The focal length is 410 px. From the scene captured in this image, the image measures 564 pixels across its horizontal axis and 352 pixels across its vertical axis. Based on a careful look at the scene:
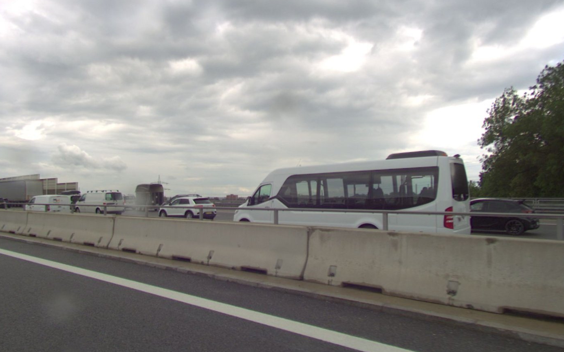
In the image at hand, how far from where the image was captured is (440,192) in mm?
11370

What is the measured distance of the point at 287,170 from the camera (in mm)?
14575

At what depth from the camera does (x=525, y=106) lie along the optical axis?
50.0 m

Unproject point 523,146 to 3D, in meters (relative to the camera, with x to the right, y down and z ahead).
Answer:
(25.17, -2.92, 45.54)

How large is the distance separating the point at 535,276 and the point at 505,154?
48.2 m

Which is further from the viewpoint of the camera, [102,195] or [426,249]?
[102,195]

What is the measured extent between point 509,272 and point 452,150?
705 cm

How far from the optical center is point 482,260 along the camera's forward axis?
5035 mm

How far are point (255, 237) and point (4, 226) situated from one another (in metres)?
12.8

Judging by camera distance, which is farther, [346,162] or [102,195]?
[102,195]

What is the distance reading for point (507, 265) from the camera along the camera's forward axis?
16.0ft

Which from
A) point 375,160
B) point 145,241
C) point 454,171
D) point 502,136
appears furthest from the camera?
point 502,136

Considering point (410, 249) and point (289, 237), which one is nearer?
point (410, 249)

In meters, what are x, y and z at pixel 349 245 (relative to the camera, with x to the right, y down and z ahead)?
(0.97, 1.01, 6.09)

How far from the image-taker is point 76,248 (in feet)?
35.7

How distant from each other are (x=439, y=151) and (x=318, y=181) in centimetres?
502

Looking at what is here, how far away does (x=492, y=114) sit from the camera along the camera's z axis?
55.8m

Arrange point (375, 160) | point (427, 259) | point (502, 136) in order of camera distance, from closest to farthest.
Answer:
point (427, 259)
point (375, 160)
point (502, 136)

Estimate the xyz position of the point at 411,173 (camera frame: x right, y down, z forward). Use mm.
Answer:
(4088, -46, 13434)

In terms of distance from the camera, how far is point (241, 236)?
290 inches

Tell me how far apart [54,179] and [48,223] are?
69057mm

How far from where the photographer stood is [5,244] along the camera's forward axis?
11752mm

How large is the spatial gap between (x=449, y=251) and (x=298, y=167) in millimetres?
9236
